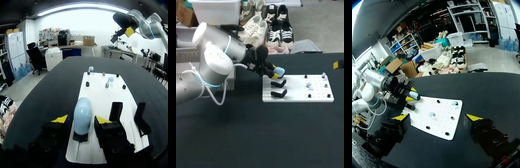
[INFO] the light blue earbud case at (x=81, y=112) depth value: 3.3 inches
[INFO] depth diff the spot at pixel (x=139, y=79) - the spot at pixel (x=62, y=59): -76.8 inches
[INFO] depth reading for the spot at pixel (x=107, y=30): 87.9 inches
